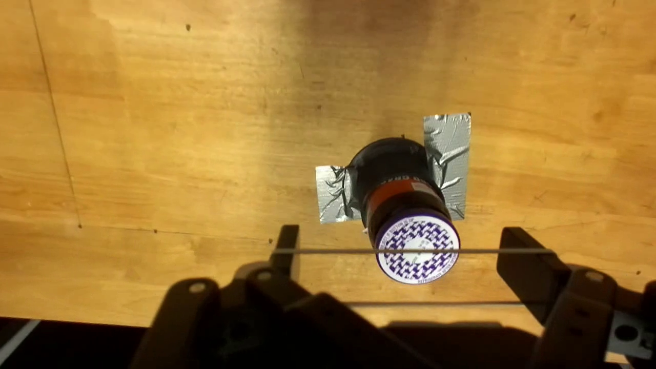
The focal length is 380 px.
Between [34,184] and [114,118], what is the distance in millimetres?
128

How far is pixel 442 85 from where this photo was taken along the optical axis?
37.4cm

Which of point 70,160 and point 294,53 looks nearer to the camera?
point 294,53

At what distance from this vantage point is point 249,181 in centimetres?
41.5

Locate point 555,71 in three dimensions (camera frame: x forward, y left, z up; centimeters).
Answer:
(37.0, -22.2, 11.3)

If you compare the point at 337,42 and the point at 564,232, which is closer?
the point at 337,42

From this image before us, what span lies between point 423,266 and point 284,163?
0.611ft

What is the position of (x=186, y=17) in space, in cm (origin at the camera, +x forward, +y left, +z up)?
(34.8, 13.3, 15.7)

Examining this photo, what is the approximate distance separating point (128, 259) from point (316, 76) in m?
0.31

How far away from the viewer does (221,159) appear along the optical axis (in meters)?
0.40

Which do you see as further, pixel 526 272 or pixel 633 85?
pixel 633 85

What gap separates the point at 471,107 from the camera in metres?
0.38

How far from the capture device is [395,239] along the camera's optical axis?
0.943 ft

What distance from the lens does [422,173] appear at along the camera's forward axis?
0.36 metres

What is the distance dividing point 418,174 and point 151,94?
273 millimetres

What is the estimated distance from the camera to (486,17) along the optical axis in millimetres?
349

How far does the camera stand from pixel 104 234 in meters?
0.44

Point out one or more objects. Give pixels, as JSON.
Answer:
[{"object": "rubber band", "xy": [413, 251]}]
